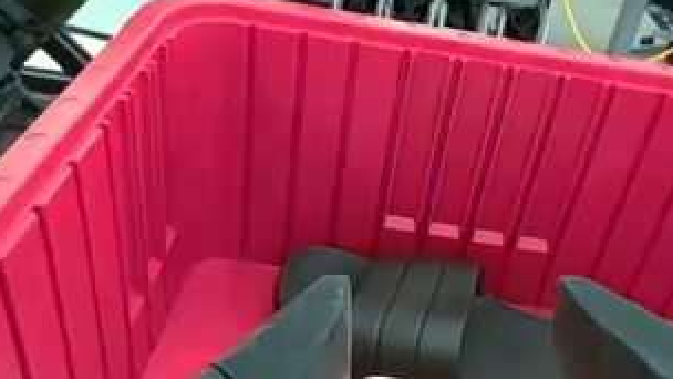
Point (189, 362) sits 464 millimetres from the camera.
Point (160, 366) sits 455 millimetres from the camera.
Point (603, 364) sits 85 millimetres from the camera.
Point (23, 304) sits 271 millimetres from the camera.
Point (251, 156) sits 471 millimetres from the camera.
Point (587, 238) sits 476 millimetres from the camera.
